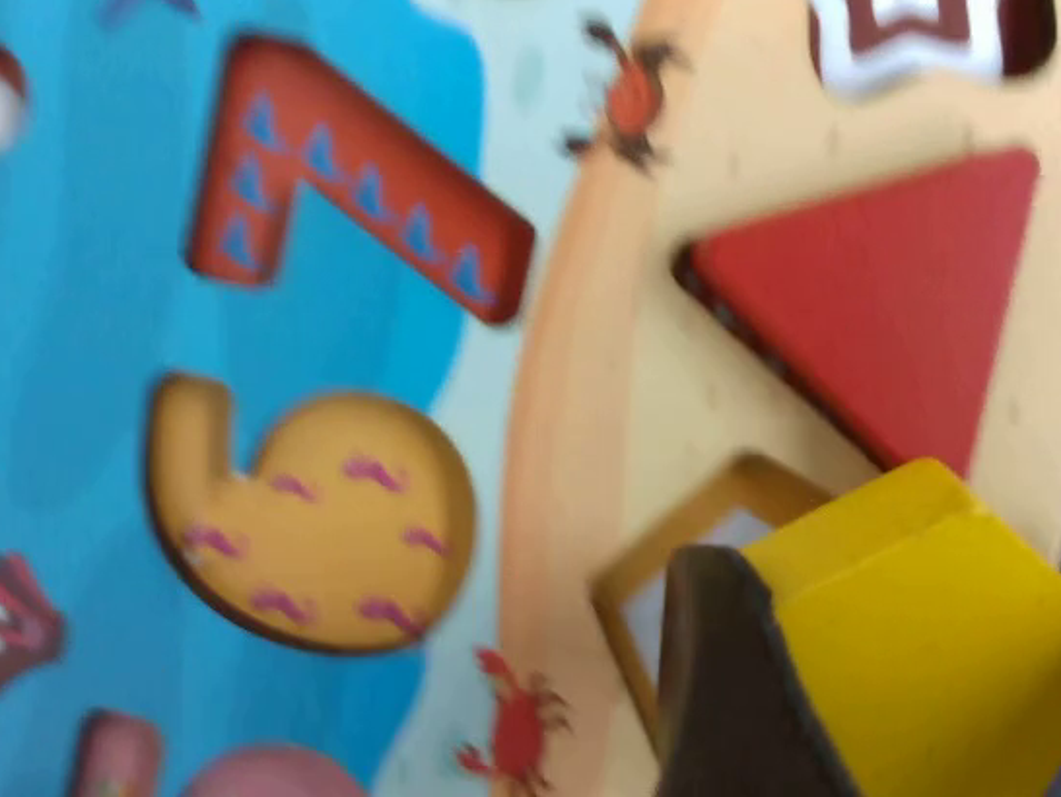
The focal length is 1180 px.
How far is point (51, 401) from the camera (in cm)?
13.2
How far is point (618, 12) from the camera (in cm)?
12.5
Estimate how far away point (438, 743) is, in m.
0.129
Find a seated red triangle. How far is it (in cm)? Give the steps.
Location: (875, 290)
Edges: (692, 245), (1004, 319)
Size in pixels = sqrt((1004 - 692)^2 + (319 - 245)^2) = 321 px
True size ≈ 3.2 cm
Distance from the camera = focal length * true size / size in pixels = 1180 * 3.2 / 321 = 11.8 cm
